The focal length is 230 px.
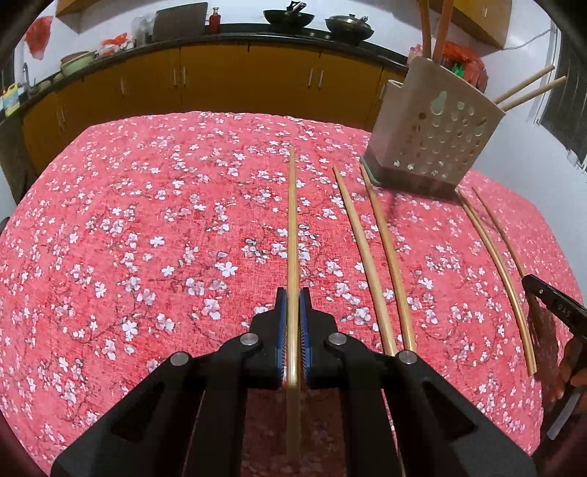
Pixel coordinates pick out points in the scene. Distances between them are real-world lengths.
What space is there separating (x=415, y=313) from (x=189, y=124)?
33.0 centimetres

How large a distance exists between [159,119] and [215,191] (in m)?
0.211

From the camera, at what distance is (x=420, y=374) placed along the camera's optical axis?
53 millimetres

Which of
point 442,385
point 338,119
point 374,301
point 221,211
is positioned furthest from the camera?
point 338,119

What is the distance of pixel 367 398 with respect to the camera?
4.7 centimetres

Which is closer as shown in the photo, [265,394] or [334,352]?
[334,352]

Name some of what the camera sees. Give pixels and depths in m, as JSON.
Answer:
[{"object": "holder", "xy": [433, 139], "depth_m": 0.178}, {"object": "tablecloth", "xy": [128, 220], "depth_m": 0.146}]

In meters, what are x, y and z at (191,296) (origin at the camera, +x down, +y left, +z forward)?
(0.034, 0.060, 0.122)

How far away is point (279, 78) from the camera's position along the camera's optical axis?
3.321 feet

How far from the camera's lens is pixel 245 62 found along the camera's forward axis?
0.915 m

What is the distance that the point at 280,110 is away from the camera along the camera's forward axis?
117.1 cm

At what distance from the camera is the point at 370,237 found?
175 mm

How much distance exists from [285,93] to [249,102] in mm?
215

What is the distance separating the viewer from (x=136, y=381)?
0.082 meters

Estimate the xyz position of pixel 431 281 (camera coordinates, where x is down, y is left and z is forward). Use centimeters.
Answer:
(3.4, -11.1, 15.5)

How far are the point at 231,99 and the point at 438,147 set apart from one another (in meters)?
1.236

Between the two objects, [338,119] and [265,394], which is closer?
[265,394]

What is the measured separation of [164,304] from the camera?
0.375 ft
